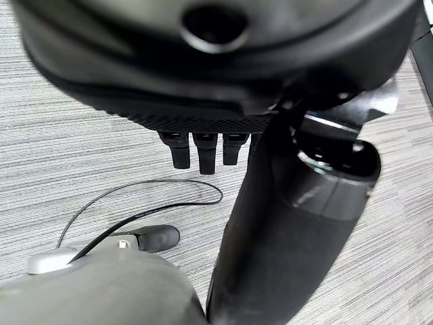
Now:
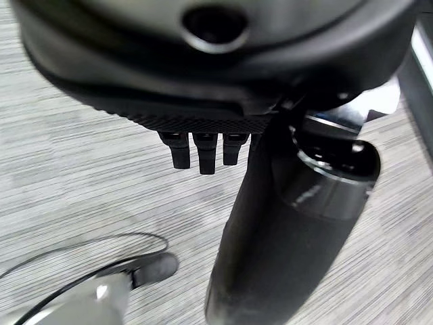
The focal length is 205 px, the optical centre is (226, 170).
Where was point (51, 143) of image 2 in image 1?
hidden
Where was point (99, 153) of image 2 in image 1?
hidden
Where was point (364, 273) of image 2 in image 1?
[388, 250]
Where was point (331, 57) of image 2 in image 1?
on the gripper
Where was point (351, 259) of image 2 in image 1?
[378, 236]
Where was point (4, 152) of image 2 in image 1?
hidden
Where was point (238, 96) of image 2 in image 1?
on the gripper
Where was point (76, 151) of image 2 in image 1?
hidden
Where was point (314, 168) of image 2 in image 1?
on the gripper
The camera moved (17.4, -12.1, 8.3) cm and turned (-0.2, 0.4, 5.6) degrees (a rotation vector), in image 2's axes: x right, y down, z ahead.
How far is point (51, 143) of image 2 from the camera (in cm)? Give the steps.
Same point in image 1: hidden, so can't triangulate
Depth ~ 51.6 cm
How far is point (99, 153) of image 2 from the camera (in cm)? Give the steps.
Same point in image 1: hidden, so can't triangulate
Depth ~ 54.3 cm
